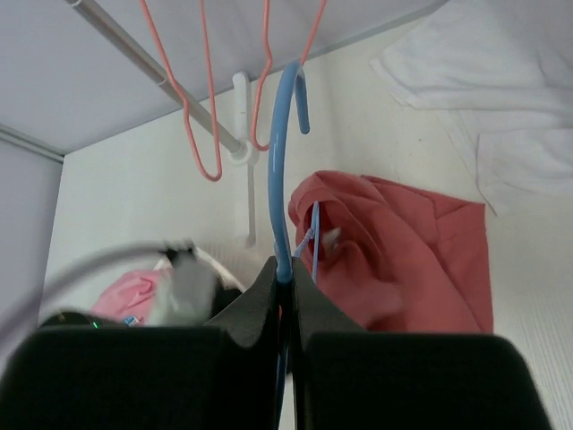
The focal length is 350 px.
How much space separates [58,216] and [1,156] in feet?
0.623

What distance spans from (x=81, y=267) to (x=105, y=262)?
8.3cm

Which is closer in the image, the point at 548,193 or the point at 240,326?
the point at 240,326

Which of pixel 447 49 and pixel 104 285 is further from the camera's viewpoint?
pixel 104 285

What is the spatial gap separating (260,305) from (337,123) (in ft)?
1.879

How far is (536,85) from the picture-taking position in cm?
49.7

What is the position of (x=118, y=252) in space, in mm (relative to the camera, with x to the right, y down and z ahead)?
(-381, 77, 771)

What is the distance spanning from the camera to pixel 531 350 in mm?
423

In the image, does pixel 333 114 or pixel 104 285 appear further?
pixel 104 285

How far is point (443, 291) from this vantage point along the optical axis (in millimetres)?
451

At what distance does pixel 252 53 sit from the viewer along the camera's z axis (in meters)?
0.682

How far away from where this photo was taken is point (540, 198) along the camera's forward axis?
0.460 metres

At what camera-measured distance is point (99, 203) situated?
2.805 feet

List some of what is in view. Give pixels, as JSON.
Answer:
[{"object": "blue hanger", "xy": [277, 179]}]

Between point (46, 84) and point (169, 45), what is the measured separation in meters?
0.294

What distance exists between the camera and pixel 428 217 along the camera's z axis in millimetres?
504

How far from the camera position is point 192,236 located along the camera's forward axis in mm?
698

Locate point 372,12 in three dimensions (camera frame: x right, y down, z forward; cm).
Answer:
(14.5, -36.3, 61.6)
